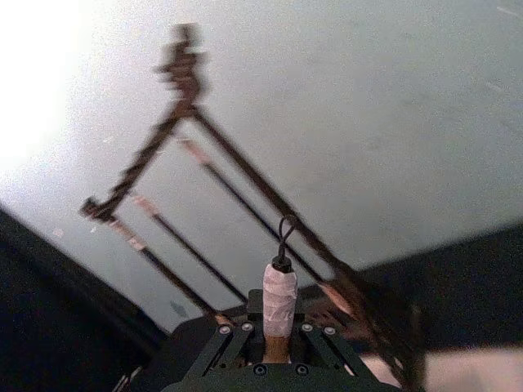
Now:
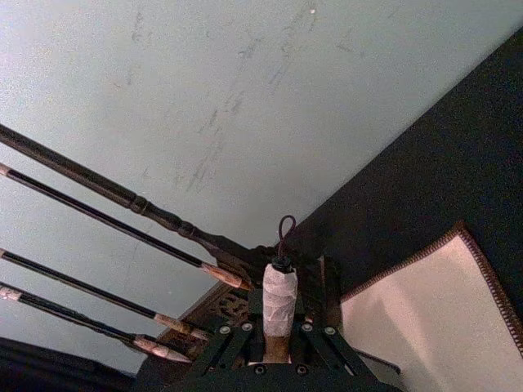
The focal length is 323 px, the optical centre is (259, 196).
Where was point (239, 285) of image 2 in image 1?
[348, 312]
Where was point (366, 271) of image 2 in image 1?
[462, 338]
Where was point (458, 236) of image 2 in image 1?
out of view
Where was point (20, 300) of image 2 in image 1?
[141, 253]
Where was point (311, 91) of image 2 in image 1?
[456, 153]
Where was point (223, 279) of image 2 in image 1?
[335, 300]
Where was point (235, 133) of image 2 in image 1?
[364, 167]
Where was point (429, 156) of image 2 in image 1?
out of view
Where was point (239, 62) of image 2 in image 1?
[398, 110]
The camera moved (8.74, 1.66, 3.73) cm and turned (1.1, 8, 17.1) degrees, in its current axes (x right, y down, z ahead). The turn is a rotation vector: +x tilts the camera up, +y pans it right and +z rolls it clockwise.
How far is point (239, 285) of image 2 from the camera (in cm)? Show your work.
In image 1: (348, 312)
Lens distortion: small
Without the rotation = (348, 312) rotated by (-1.1, -8, -17.1) degrees = (332, 291)
Shift in x = 332 - 239 = 93 px
Pixels from centre = 332 - 259 = 73 px
Depth = (focal length · move right - pixels from centre · move ahead) / shift = (323 · 8.74 - 73 · 3.73) / 93 = (2823.02 - 272.29) / 93 = 2550.73 / 93 = 27.4 cm
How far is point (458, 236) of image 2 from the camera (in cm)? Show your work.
In image 1: out of view, so can't triangulate
Depth ≈ 22.5 cm
